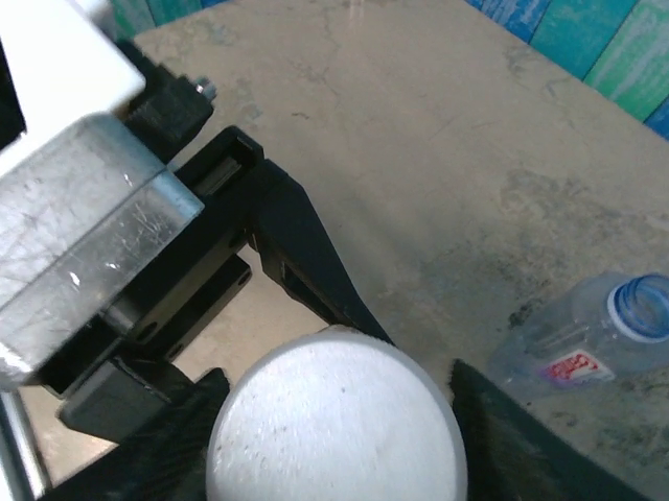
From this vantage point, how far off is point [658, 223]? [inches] 16.9 inches.
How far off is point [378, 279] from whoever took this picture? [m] 0.393 meters.
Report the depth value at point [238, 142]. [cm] 13.9 centimeters.
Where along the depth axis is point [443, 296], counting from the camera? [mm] 386 millimeters.
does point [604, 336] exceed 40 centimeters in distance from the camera No.
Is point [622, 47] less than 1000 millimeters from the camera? Yes.
